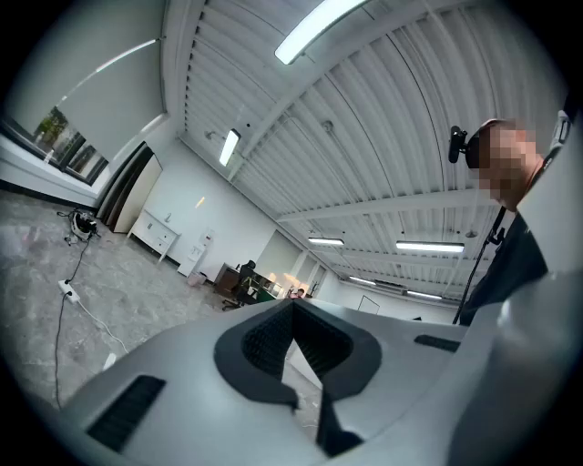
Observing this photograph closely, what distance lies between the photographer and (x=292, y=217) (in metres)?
3.846

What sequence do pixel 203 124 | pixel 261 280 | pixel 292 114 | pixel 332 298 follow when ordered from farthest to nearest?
pixel 332 298, pixel 261 280, pixel 203 124, pixel 292 114

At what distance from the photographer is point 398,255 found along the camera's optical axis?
9.953 feet

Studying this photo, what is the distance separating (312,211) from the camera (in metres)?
3.274

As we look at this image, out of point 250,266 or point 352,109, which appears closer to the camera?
point 352,109

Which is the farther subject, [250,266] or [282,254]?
[282,254]

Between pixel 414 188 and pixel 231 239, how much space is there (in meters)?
4.324

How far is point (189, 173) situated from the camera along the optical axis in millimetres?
3170

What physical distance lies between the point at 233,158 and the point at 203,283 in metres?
3.316

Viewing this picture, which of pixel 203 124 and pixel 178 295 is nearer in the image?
pixel 178 295

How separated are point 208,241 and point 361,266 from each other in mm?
5169

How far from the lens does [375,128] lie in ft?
3.931

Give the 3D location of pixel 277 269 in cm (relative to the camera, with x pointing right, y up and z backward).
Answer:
(-49.9, -139.2, -487.2)

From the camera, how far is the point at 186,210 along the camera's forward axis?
3.167 metres

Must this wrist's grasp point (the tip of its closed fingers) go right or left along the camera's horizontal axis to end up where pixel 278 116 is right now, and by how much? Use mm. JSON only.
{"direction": "left", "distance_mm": 176}

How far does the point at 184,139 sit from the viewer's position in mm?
2828

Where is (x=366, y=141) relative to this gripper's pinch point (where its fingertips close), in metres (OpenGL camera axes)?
(0.909, 1.151, -1.268)

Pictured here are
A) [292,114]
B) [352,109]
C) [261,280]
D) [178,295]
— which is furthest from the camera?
[261,280]

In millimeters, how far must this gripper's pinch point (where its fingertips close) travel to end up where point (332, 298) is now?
6366

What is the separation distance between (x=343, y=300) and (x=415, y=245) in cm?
429.2

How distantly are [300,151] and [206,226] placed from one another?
10.231ft

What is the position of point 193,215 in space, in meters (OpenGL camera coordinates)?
(-2.650, 0.444, -3.283)

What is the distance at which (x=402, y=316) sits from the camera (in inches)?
146.20

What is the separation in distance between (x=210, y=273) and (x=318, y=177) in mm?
3721

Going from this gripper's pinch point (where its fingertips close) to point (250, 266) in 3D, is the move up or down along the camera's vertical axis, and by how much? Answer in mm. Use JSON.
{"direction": "down", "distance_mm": 782}

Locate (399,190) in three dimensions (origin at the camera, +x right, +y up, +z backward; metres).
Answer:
(1.597, 0.605, -1.686)

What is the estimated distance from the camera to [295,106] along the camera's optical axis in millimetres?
1400
